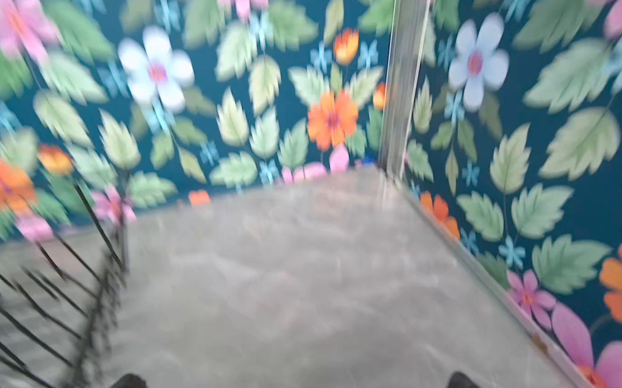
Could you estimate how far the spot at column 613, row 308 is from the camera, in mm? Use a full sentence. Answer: The range from the camera to the spot at column 613, row 308 is 279 millimeters.
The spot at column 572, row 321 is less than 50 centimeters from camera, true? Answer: Yes.
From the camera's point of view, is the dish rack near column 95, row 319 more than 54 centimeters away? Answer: No.
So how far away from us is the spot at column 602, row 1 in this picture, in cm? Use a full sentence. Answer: From where the picture was taken, the spot at column 602, row 1 is about 25.3 centimeters away.
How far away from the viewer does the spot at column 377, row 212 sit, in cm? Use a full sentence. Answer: Looking through the camera, the spot at column 377, row 212 is about 43.8 centimeters away.
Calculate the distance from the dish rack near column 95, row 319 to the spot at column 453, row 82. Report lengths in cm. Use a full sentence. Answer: distance from the dish rack near column 95, row 319 to the spot at column 453, row 82 is roughly 50.7 centimeters
